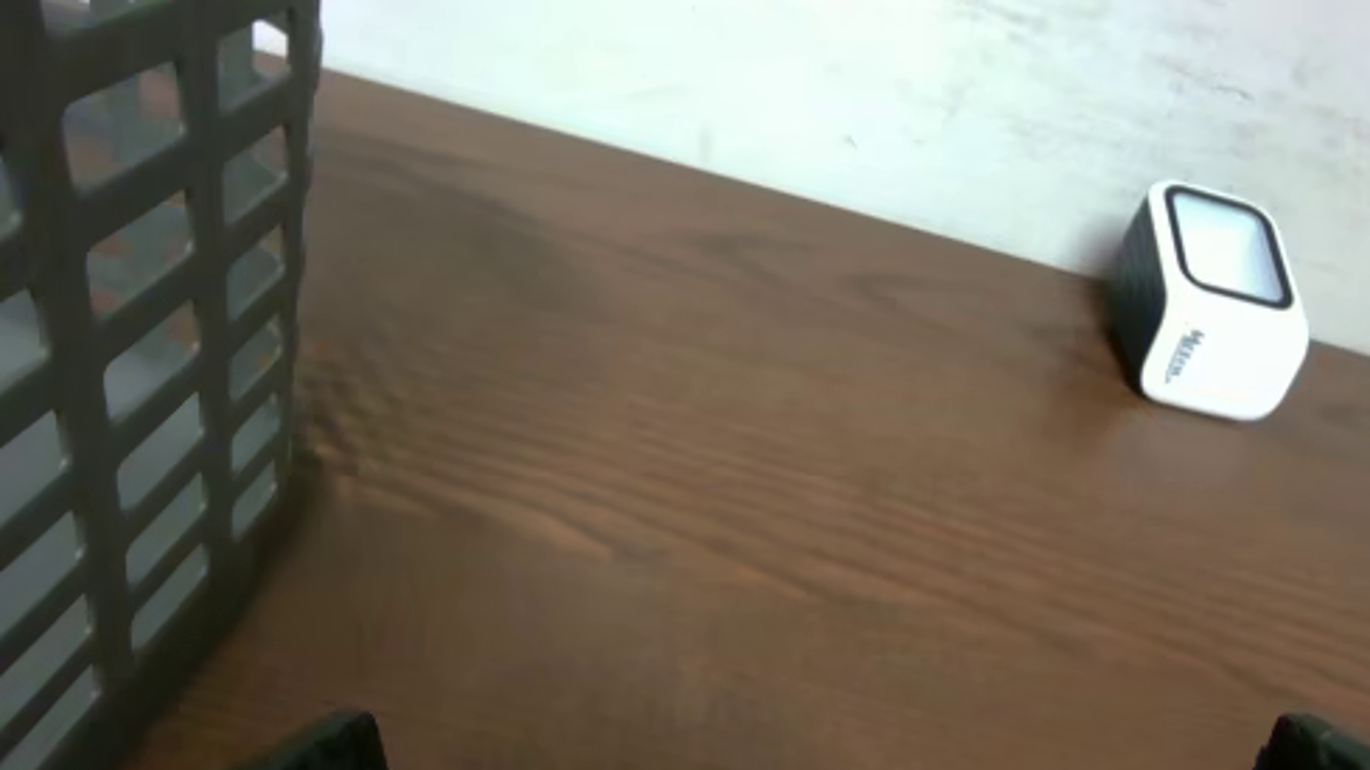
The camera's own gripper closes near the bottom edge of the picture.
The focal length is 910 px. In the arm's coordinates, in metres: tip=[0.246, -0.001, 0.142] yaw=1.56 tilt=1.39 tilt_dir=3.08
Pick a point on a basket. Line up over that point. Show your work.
Basket: pixel (63, 415)
Spot straight below the gripper: below the image
Gap right in the image ≈ -0.115 m
Gap up in the image ≈ 0.061 m
Image right, in the arm's axes = (cos(yaw), sin(yaw)) = (cos(1.56), sin(1.56)) = (0.011, 1.000)
Image up, in the arm's axes = (-sin(yaw), cos(yaw)) = (-1.000, 0.011)
Move = gap right · image right + gap up · image up = -0.115 · (0.011, 1.000) + 0.061 · (-1.000, 0.011) = (-0.062, -0.114) m
New position = tip + move = (0.246, -0.001) + (-0.062, -0.114) = (0.184, -0.115) m
Length of the move = √((-0.062)² + (-0.114)²) = 0.130 m
Already lined up (within 0.02 m)? 0.130 ≥ 0.02, so no
